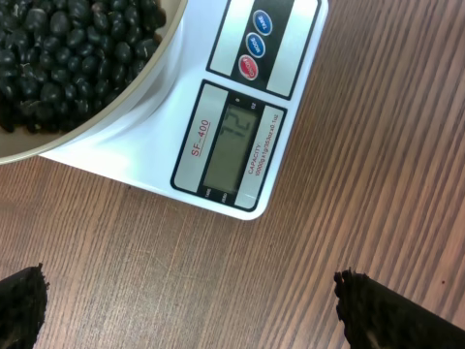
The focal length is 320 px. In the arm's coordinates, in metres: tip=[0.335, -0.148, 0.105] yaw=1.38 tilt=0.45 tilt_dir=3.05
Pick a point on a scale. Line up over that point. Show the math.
Scale: pixel (193, 148)
Going straight down, the gripper lands at: (206, 224)
Offset right in the picture ~ -0.009 m
Offset up in the picture ~ 0.049 m
Picture right, in the arm's axes = (cos(yaw), sin(yaw)) = (cos(1.38), sin(1.38)) = (0.190, 0.982)
Picture up, in the arm's axes = (-sin(yaw), cos(yaw)) = (-0.982, 0.190)
Move = offset right * picture right + offset up * picture up = -0.009 * (0.190, 0.982) + 0.049 * (-0.982, 0.190) = (-0.050, 0.000) m
Goal = tip + move = (0.335, -0.148) + (-0.050, 0.000) = (0.285, -0.148) m
Length of the move = sqrt((-0.050)**2 + 0.000**2) = 0.050 m
Already lined up (within 0.02 m)? 0.050 >= 0.02, so no
